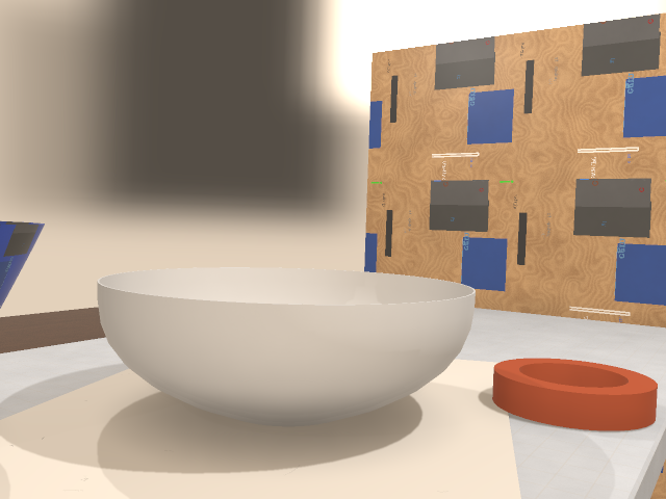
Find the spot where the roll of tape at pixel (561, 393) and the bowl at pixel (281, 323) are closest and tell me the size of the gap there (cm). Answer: 4.4
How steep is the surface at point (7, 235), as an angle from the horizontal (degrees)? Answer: 66
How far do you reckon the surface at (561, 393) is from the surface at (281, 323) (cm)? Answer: 21.3
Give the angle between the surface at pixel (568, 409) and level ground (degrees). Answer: 90
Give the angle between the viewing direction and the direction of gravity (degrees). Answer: 88
